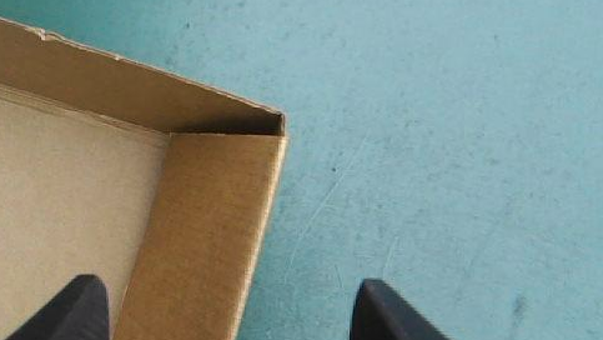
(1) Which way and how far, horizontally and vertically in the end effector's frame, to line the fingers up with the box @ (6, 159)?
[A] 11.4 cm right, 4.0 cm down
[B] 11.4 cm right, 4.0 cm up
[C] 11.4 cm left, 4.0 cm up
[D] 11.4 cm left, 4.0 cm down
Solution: D
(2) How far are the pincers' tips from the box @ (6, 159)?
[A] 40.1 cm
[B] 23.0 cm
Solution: B
